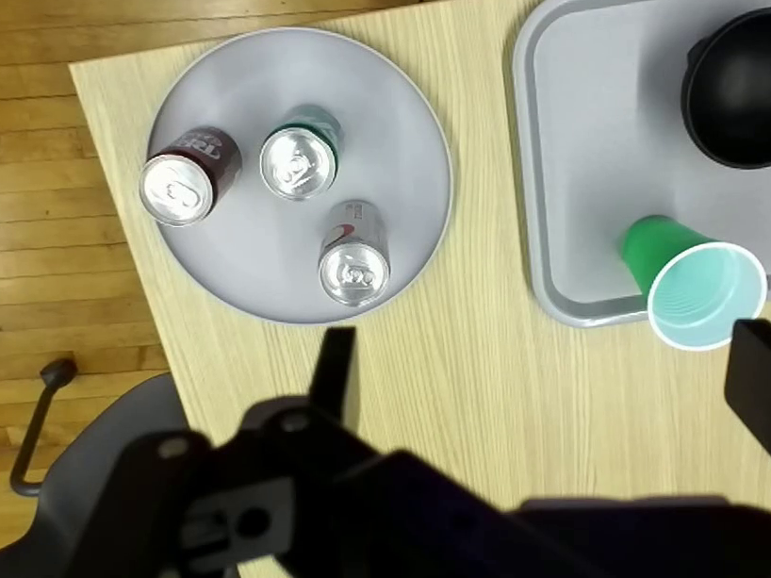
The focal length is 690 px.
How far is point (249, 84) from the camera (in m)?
0.572
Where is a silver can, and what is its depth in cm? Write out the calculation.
Position in the image: (355, 268)
Endpoints: (319, 258), (387, 250)
Span in the image = sqrt((387 - 319)^2 + (258 - 250)^2) = 68 px
Physical span ≈ 5.2 cm
Distance = focal length * physical span / span in the image = 690 * 5.2 / 68 = 52.8 cm
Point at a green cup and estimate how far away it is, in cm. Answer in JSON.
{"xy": [698, 274], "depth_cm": 60.7}
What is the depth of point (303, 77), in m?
0.572
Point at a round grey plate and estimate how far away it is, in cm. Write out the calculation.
Position in the image: (246, 251)
Endpoints: (282, 28), (321, 323)
Span in the image = sqrt((321 - 282)^2 + (323 - 28)^2) = 298 px
Physical span ≈ 26.2 cm
Distance = focal length * physical span / span in the image = 690 * 26.2 / 298 = 60.7 cm
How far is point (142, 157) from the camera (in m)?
0.594
